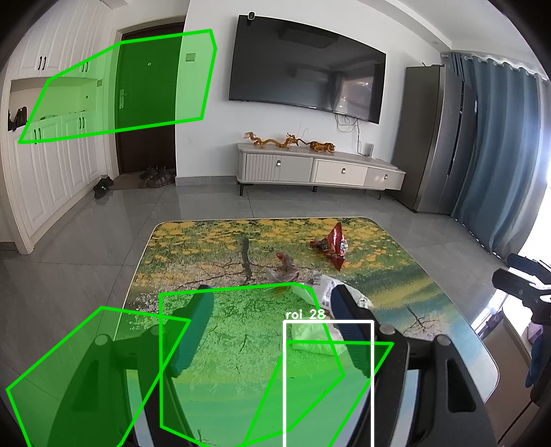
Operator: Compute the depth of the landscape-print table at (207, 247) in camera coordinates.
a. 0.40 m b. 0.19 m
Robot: a
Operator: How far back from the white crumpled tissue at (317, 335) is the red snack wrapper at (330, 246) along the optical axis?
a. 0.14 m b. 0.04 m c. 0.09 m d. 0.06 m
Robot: a
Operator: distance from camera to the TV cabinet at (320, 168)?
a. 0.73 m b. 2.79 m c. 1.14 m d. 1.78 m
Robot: d
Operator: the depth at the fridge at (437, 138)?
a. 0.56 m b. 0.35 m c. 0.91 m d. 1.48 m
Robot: d
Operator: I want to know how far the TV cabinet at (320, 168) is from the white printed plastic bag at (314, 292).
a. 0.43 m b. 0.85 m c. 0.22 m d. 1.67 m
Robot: d
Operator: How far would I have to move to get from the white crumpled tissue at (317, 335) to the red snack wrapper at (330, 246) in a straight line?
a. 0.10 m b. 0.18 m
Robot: b
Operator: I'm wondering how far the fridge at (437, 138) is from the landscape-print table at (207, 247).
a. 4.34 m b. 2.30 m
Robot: b
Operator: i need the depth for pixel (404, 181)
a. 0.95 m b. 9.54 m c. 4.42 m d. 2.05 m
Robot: d
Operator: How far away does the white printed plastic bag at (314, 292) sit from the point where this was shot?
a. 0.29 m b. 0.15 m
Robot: a
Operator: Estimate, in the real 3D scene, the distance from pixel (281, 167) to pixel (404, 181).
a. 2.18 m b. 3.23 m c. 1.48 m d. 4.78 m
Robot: c
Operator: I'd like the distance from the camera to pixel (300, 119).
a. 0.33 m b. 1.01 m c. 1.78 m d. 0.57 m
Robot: c
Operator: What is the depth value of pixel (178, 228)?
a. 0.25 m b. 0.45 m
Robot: b
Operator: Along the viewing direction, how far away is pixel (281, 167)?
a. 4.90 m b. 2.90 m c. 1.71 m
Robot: c
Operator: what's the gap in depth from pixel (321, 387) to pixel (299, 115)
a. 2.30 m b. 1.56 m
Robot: b
